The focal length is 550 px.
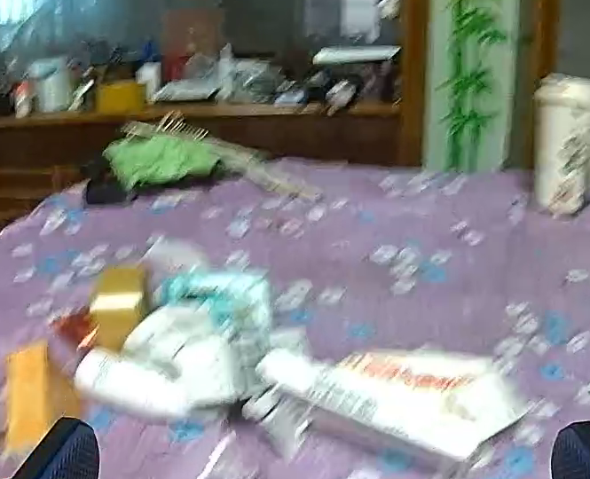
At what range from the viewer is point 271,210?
0.69m

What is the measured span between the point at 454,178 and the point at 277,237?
37.9cm

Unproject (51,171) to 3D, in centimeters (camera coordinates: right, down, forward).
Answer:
(-51.9, -14.7, 107.0)

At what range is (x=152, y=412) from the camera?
30.1 centimetres

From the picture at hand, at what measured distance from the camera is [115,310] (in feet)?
1.09

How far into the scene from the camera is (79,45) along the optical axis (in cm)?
114.6

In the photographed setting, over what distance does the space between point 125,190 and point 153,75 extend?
1.595 feet

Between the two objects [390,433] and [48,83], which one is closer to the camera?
[390,433]

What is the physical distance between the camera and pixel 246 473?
27.2 cm

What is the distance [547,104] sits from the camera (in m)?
0.65

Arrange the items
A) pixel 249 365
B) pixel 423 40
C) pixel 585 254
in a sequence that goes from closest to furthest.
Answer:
pixel 249 365 < pixel 585 254 < pixel 423 40

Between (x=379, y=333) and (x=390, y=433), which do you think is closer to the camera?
(x=390, y=433)

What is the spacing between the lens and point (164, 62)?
1131mm

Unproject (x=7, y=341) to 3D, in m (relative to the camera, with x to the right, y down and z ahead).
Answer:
(-0.232, 0.078, 0.388)

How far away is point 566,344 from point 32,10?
134.2cm

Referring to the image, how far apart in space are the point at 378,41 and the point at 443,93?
17.8 centimetres

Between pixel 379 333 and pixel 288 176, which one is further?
pixel 288 176

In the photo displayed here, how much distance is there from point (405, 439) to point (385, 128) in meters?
0.83

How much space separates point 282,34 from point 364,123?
291 millimetres

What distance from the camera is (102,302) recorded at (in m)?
0.33

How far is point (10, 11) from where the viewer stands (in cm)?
117.8

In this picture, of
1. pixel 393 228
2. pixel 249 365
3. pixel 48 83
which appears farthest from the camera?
pixel 48 83

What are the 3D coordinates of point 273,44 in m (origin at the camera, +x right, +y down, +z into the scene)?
(-0.049, -0.416, 1.111)
